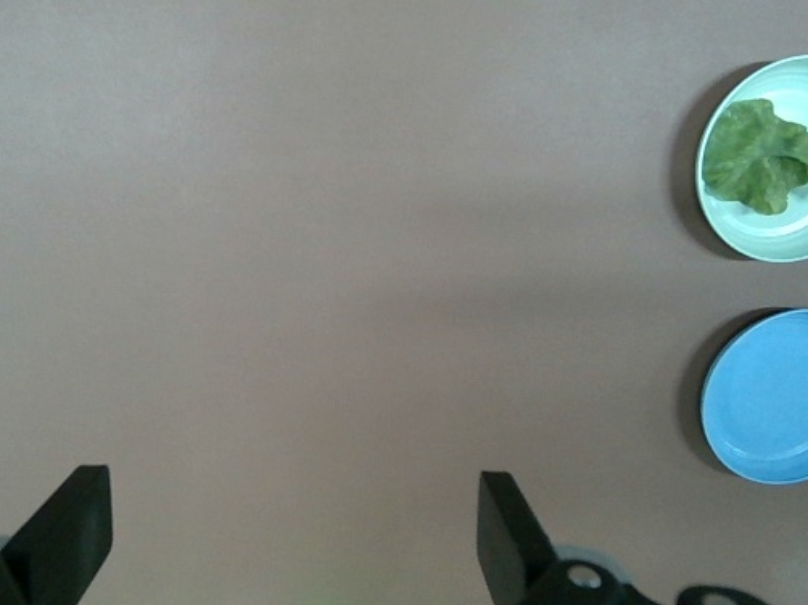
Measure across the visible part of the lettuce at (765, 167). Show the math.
Real size ≈ 11.3 cm
Endpoints: (751, 100), (776, 213)
Size in the image = sqrt((776 - 751)^2 + (213 - 100)^2) = 116 px
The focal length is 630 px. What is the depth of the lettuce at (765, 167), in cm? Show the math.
Depth = focal length * real size / size in the image = 630 * 11.3 / 116 = 61.4 cm
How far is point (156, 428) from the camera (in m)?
0.642
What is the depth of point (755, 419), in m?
0.672
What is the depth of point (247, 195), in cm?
59.9
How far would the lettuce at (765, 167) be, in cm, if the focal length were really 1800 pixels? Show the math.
Depth = focal length * real size / size in the image = 1800 * 11.3 / 116 = 175.3 cm
